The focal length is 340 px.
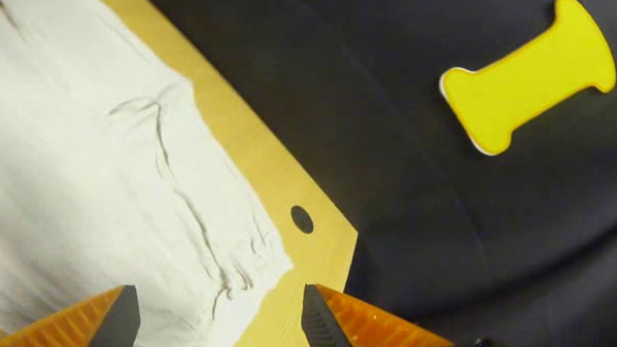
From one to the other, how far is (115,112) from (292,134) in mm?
331

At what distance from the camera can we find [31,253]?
7.24 inches

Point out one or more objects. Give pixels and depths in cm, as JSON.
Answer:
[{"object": "wall", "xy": [487, 234], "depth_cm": 53.4}, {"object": "gathered waist", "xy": [240, 254], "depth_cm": 37.5}]

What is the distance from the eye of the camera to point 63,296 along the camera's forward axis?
0.189 meters

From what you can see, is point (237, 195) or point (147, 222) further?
point (237, 195)

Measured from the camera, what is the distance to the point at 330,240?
1.816ft

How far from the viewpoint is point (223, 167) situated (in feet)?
1.439

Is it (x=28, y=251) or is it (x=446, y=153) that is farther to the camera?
(x=446, y=153)

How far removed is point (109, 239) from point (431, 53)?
0.476 meters

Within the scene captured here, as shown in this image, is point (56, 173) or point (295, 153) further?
point (295, 153)

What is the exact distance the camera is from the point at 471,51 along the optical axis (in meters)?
0.402

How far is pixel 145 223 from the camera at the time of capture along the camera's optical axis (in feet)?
0.970

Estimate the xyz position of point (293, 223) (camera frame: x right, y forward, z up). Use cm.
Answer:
(-2.2, 50.3, -8.8)

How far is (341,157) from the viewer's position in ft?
1.907

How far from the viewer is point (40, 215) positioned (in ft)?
0.679

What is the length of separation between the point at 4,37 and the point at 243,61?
39.5 cm

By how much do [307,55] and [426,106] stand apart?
207 millimetres

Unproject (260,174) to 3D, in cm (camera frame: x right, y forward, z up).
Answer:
(-7.5, 51.3, -0.2)
